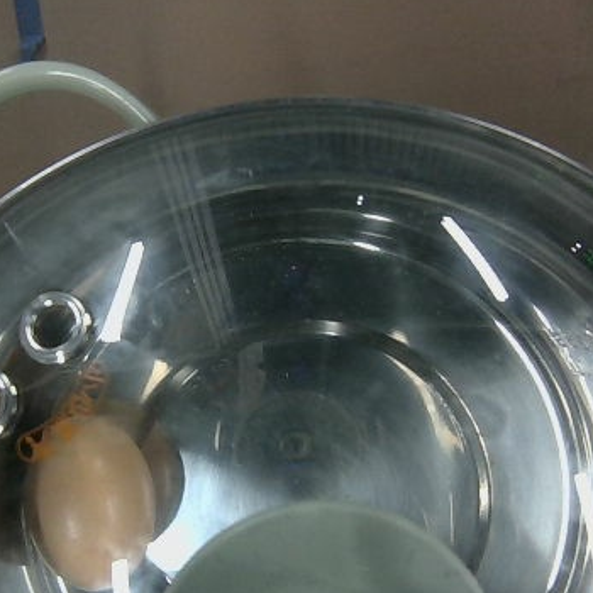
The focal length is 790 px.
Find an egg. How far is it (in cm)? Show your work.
Location: (94, 488)
Edge pixels: (50, 453), (140, 561)
Size in the image = √((140 - 50)² + (561 - 453)²) = 141 px
True size ≈ 4.7 cm
Depth = focal length · true size / size in the image = 790 · 4.7 / 141 = 26.3 cm
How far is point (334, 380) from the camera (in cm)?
28.0
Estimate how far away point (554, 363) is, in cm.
25.3
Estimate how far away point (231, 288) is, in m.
0.251
